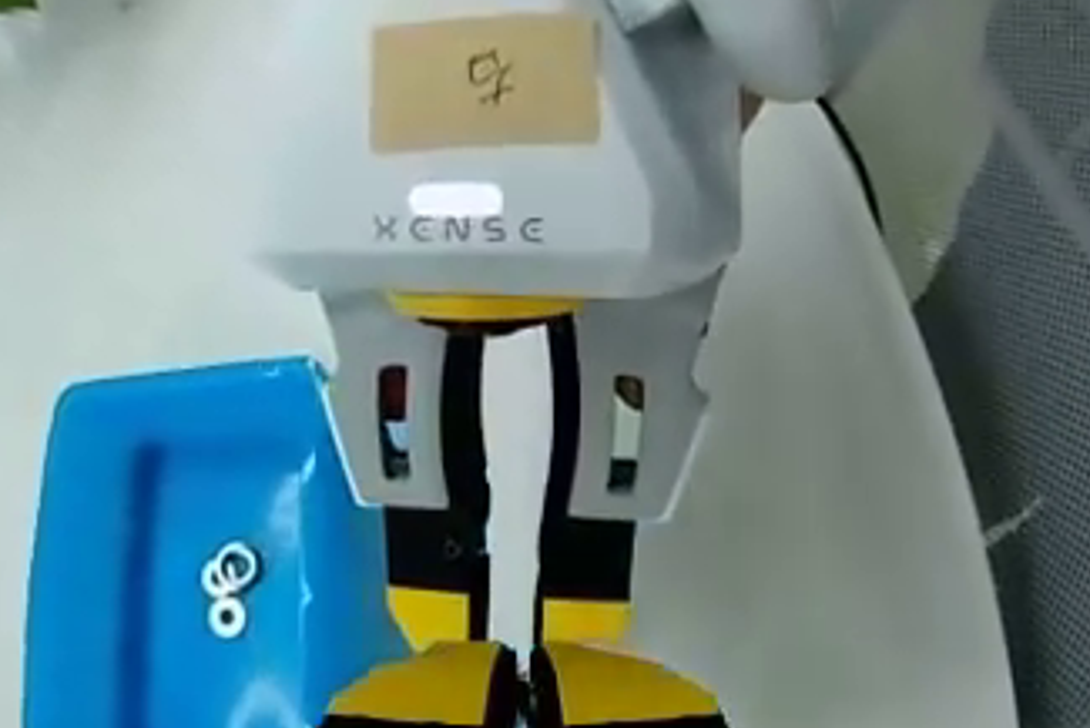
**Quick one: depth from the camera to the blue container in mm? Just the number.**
221

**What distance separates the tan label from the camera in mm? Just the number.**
75

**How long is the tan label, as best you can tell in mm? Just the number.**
25

